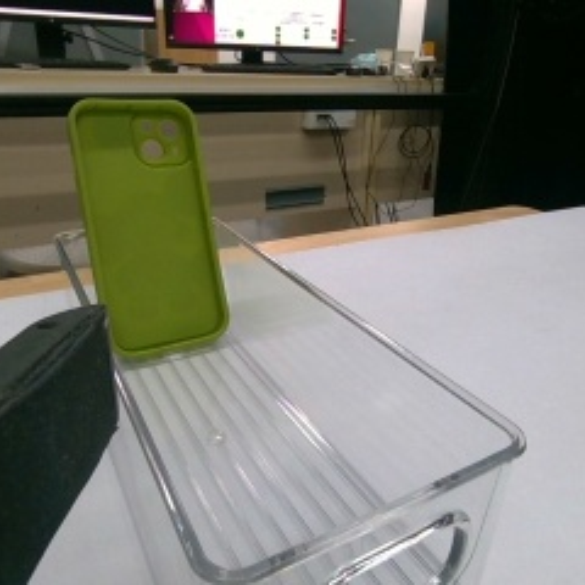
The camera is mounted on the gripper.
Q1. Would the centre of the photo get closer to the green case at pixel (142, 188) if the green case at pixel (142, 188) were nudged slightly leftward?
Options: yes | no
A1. no

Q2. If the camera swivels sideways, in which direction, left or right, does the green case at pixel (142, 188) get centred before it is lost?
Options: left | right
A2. left

